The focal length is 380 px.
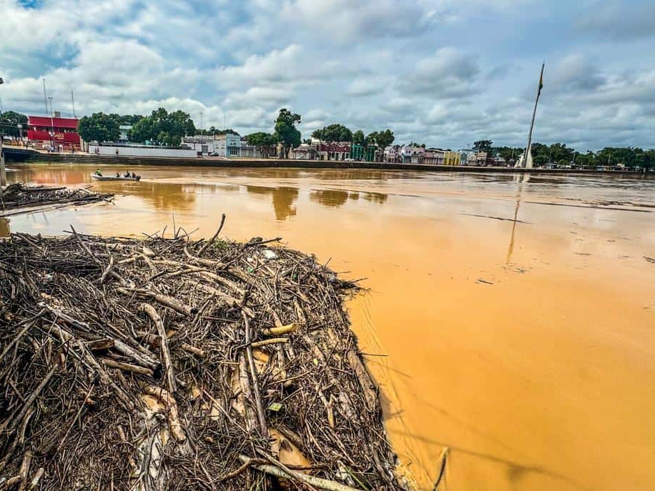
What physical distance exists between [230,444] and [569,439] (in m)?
3.88

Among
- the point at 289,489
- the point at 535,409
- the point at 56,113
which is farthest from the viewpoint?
the point at 56,113

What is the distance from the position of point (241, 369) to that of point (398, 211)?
1668 centimetres

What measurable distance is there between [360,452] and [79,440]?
8.10 ft

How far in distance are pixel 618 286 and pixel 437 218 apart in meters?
8.81

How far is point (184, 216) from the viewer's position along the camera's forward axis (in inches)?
585

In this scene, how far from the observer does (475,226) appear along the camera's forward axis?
16837 millimetres

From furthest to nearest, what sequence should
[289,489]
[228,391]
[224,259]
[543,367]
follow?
[224,259] → [543,367] → [228,391] → [289,489]

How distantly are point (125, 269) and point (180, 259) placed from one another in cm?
108

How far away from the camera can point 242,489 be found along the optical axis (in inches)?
121

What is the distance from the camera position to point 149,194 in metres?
21.2

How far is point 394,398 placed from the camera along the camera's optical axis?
16.2ft

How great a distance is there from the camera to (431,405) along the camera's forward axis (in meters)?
4.92

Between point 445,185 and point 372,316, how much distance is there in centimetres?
3521

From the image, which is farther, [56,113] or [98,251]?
[56,113]

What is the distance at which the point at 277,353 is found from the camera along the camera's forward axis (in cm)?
474

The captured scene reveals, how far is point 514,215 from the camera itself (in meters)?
20.7

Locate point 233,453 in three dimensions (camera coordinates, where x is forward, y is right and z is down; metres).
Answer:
(3.30, -0.84, 1.83)

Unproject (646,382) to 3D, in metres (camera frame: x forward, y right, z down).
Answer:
(6.03, 4.57, 1.97)

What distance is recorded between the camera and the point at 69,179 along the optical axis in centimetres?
2704

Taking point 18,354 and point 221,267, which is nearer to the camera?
point 18,354

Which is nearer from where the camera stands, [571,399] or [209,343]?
[209,343]

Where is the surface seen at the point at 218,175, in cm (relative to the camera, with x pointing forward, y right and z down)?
(3861, -1141, -727)
